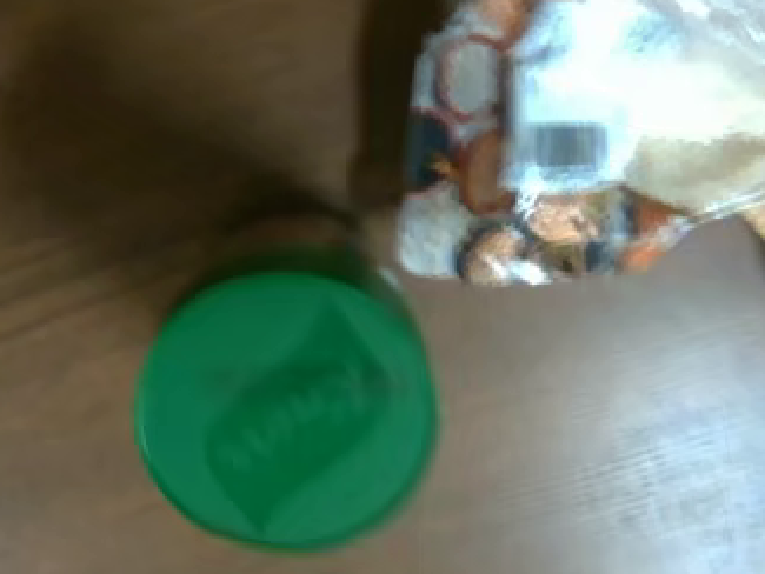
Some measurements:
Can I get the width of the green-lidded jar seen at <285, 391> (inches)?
2.6 in
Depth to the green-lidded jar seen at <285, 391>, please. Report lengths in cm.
16.2 cm
